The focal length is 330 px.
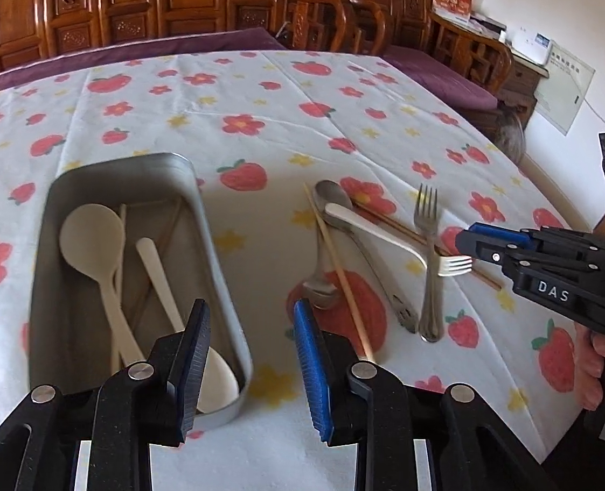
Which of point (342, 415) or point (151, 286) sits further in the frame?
point (151, 286)

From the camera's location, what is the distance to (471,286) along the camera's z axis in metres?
0.289

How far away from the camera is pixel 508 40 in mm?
1341

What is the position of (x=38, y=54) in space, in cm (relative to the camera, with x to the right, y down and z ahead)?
(-95.1, -71.2, 77.5)

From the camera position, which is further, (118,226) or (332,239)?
(332,239)

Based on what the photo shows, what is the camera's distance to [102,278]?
0.682ft

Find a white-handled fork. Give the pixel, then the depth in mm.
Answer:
[456,265], 288 mm

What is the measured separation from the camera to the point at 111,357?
7.16 inches

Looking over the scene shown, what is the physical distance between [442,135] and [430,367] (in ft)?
1.287

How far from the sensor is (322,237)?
294 millimetres

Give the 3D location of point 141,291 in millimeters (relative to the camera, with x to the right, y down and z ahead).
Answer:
(-117, 36, 222)

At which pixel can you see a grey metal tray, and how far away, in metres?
[52,237], 0.194 metres

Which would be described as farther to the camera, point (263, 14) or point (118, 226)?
point (263, 14)

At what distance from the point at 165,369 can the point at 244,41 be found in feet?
3.808

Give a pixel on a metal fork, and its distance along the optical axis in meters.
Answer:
[426,210], 0.346 meters

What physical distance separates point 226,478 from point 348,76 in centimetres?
64.7

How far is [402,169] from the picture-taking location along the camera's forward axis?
392mm

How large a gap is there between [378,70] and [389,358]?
2.087 ft

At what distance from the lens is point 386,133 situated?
0.449 metres

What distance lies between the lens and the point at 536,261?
0.546ft
